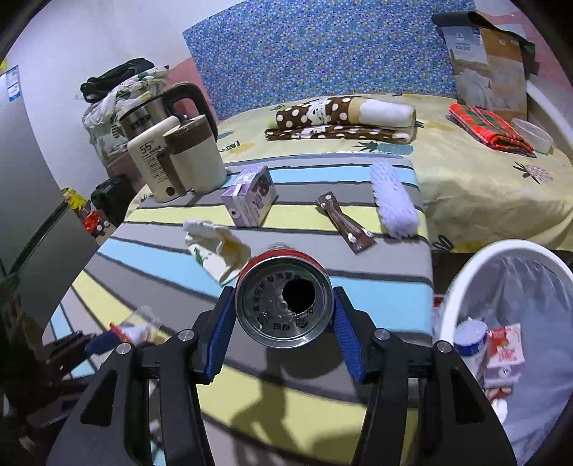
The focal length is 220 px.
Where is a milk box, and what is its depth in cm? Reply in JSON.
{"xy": [249, 201], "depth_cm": 24.9}
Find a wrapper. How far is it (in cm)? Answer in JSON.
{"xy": [346, 222], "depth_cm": 22.5}
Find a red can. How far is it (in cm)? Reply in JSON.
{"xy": [285, 296], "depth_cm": 11.3}
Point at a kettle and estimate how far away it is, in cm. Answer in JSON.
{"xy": [161, 104], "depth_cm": 33.5}
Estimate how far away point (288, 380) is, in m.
0.133
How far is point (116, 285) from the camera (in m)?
0.265
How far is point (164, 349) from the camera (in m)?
0.066
